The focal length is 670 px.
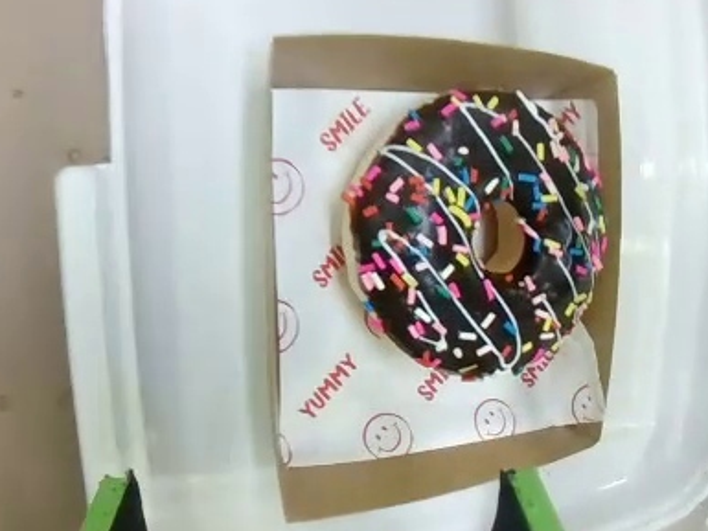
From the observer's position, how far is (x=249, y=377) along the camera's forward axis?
21.3 cm

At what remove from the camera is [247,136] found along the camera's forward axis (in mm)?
203

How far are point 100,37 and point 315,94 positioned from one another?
0.068 m

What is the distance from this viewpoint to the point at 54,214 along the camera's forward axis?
0.184 m

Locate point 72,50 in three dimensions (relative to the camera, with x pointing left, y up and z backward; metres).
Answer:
(0.082, 0.065, -0.180)

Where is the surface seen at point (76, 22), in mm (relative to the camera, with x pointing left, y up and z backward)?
(81, 73, -179)

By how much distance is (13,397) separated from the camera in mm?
186

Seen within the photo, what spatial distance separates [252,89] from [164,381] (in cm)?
9.6

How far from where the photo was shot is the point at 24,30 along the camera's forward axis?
0.175 meters

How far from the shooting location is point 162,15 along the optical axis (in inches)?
7.44

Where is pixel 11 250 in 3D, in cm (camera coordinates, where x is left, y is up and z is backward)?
(10.1, 0.5, -18.2)

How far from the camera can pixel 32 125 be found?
0.179 m

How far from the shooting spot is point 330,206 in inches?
8.18

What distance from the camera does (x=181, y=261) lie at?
0.201m

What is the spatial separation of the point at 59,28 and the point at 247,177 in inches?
2.92
